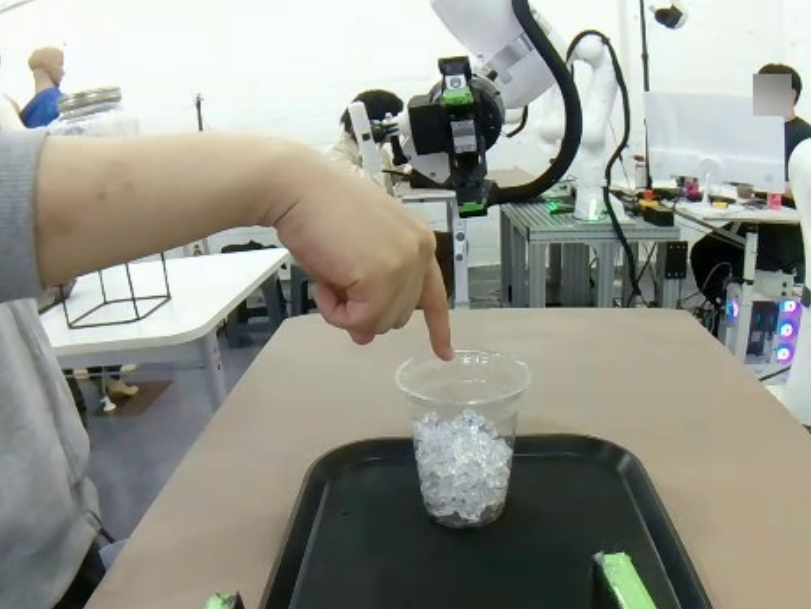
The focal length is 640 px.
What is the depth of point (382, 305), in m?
0.353
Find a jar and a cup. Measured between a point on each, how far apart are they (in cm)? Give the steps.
Jar: at (90, 111), depth ≈ 83.9 cm
Cup: at (458, 435), depth ≈ 39.9 cm
Offset in the image plane ≈ 69.4 cm
Depth offset = 83.9 - 39.9 = 44.0 cm
Total distance = √(offset in the image plane² + depth offset²) = √(69.4² + 44.0²) = 82.2 cm
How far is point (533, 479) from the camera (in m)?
0.497
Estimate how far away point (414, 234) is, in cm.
35.1
